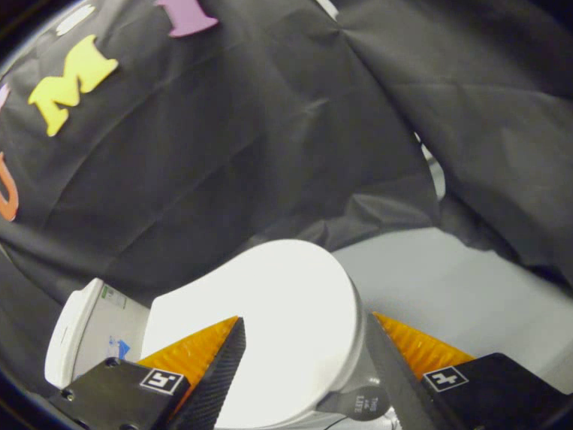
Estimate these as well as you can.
In this picture, how far from the camera is the surface at column 291, row 82? [centimeters] Answer: 75.1 cm.
Tell me which of the surface at column 397, row 258 and the surface at column 457, row 307 is more distant from the lens. Answer: The surface at column 397, row 258.
Distance from camera to the surface at column 477, row 204: does it exceed 89 cm? Write 1 for yes and 0 for no. Answer: 0
What's the camera's distance to the surface at column 287, row 216? [centimeters] Answer: 110.9 cm.
